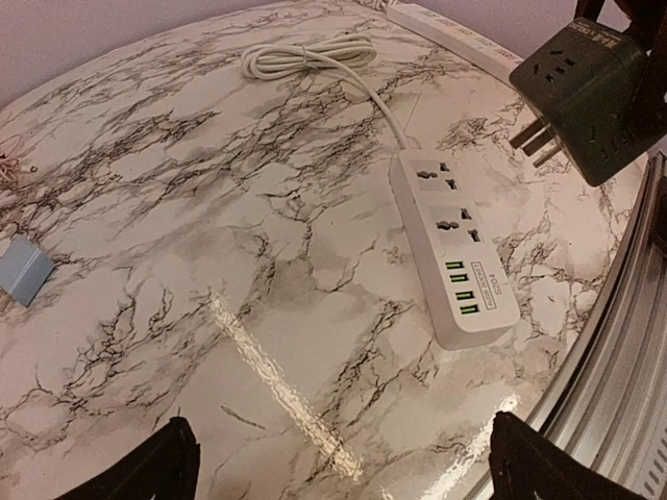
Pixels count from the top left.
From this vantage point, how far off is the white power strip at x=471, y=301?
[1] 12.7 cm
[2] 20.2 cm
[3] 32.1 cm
2
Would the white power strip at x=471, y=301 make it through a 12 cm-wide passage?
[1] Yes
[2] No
1
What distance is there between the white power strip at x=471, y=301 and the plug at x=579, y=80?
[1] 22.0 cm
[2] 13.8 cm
2
